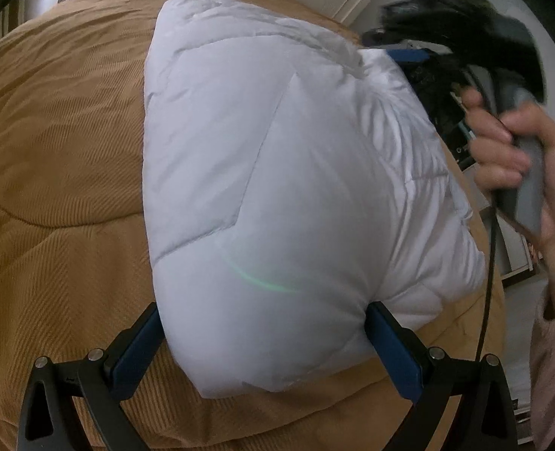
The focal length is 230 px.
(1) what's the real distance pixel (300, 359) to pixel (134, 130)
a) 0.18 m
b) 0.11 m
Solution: a
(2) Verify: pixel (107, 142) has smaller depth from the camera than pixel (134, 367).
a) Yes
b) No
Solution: b
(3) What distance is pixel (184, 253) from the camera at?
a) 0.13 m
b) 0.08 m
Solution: b
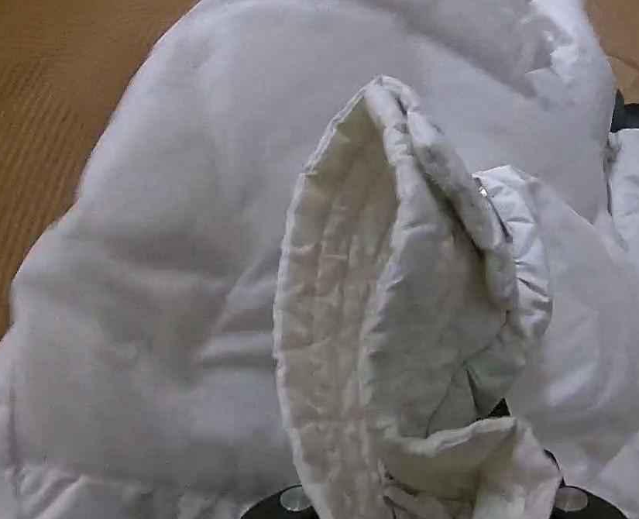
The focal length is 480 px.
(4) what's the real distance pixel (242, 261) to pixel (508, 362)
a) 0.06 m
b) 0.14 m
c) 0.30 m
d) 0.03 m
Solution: a
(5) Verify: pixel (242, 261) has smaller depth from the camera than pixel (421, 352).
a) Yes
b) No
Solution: b
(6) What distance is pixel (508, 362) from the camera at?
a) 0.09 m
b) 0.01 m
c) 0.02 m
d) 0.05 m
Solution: a
